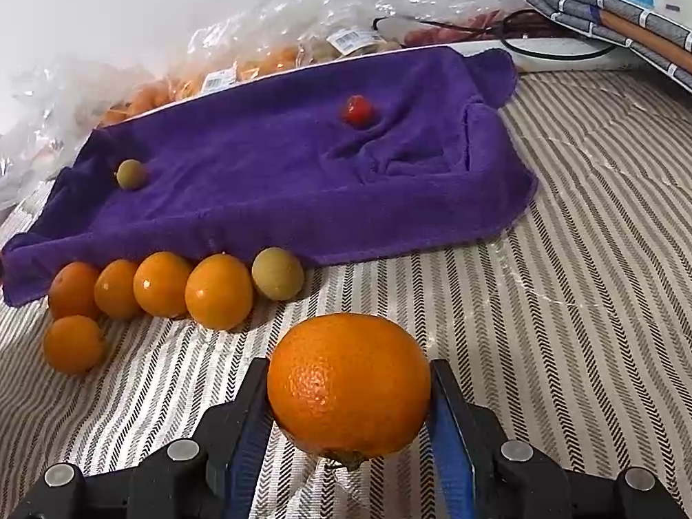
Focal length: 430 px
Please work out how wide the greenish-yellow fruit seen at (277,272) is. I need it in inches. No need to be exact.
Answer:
1 inch
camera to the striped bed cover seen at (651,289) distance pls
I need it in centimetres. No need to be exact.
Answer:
15 centimetres
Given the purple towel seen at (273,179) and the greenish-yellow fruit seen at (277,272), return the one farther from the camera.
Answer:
the purple towel
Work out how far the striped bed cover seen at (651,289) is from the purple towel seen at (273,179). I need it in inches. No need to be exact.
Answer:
9 inches
